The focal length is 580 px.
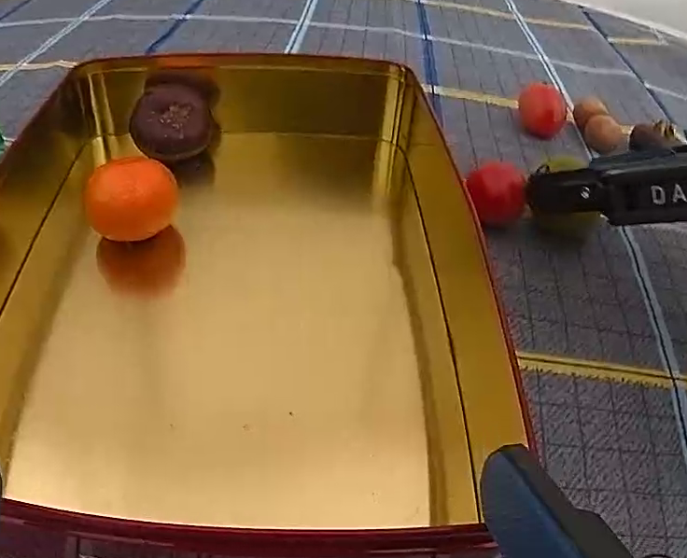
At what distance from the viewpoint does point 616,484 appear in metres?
0.176

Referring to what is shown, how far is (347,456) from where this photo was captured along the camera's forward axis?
176 mm

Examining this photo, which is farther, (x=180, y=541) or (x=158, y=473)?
(x=158, y=473)

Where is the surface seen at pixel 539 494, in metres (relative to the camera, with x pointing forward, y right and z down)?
(0.089, 0.035, 0.036)

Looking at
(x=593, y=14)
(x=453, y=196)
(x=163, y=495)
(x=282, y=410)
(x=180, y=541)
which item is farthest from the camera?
(x=593, y=14)

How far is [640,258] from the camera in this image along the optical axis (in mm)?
264

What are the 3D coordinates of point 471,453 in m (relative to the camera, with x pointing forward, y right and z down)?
(0.177, 0.043, 0.056)

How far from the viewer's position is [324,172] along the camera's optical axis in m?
0.282

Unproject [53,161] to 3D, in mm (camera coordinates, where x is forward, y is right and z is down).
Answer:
(237, -132, -55)

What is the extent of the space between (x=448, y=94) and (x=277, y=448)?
273mm

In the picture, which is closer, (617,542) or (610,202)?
(617,542)

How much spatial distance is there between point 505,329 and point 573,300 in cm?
10.1

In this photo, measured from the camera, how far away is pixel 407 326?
0.218 metres

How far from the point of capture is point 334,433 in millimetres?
182

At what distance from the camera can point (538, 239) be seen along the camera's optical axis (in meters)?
0.264

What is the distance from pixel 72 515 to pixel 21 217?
0.150m

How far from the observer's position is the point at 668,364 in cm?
21.7

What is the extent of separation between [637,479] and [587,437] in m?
0.025

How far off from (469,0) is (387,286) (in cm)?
44.7

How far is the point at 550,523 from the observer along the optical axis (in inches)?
3.27

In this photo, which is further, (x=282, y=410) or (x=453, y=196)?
(x=453, y=196)

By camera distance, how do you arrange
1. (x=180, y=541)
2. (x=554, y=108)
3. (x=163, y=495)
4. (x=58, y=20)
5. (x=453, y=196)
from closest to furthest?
(x=180, y=541) < (x=163, y=495) < (x=453, y=196) < (x=554, y=108) < (x=58, y=20)
